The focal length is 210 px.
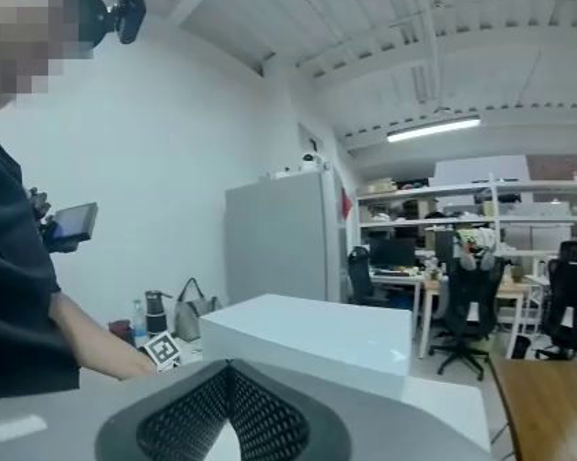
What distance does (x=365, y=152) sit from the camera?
3628mm

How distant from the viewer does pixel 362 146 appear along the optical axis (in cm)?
332.7

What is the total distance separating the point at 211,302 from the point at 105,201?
0.67 m

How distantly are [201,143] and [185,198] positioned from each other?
369mm

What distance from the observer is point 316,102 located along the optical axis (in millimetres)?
2023

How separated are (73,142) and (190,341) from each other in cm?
101.2

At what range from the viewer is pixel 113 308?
62.0cm

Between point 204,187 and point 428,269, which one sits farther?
point 428,269

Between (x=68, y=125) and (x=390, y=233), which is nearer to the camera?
(x=68, y=125)

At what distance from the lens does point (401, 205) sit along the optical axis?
3.56m

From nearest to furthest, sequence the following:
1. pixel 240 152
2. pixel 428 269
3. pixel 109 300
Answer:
pixel 109 300
pixel 240 152
pixel 428 269

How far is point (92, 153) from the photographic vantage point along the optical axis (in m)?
0.62

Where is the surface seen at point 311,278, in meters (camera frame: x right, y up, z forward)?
(0.103, -0.201, 0.884)

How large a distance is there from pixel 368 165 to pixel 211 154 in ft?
10.24

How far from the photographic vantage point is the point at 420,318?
2.58 m

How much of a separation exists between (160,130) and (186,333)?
102.5cm

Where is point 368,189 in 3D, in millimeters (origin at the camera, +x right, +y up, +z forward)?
(1156, 599, 3067)

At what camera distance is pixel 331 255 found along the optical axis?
850 mm

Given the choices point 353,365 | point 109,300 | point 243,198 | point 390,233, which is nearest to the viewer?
point 353,365

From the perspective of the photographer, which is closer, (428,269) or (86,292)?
(86,292)

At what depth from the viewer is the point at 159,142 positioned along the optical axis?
35.22 inches

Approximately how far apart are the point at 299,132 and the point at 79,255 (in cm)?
162.4

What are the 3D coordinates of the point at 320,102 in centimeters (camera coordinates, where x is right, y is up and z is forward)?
(37.7, 134.0, 211.8)
